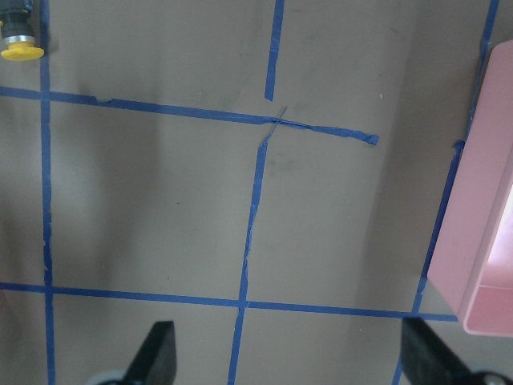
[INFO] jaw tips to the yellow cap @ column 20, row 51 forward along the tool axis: 21.7 cm
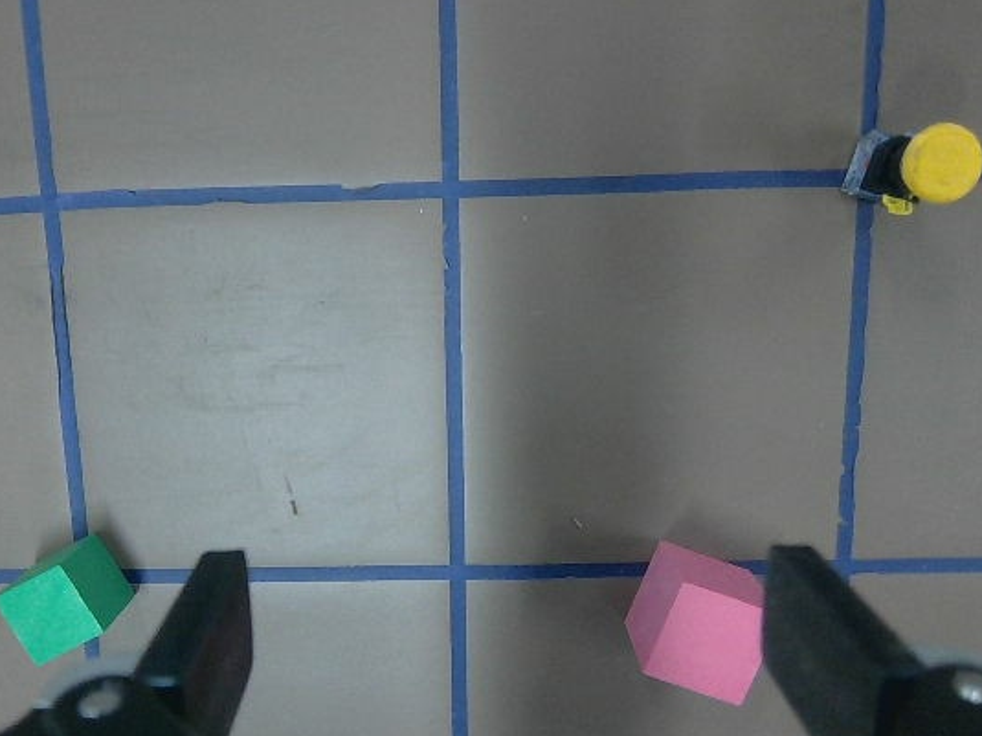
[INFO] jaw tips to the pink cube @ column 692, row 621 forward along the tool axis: 28.4 cm
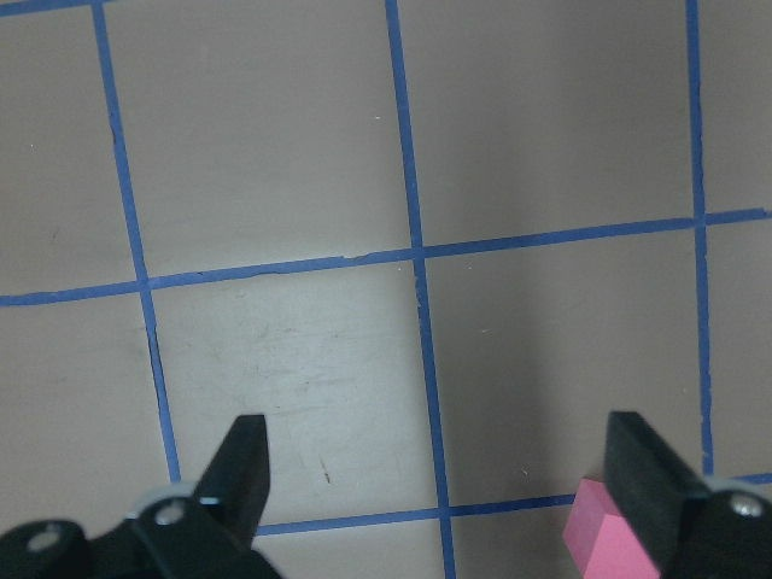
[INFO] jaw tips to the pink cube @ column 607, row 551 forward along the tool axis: 24.7 cm
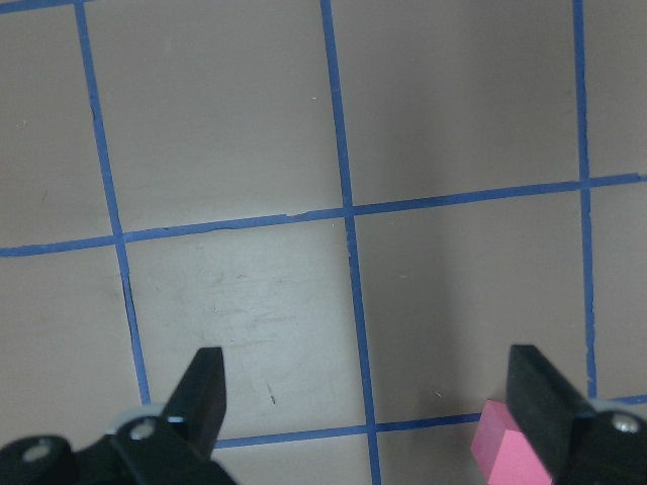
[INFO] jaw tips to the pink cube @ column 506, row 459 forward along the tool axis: 24.7 cm
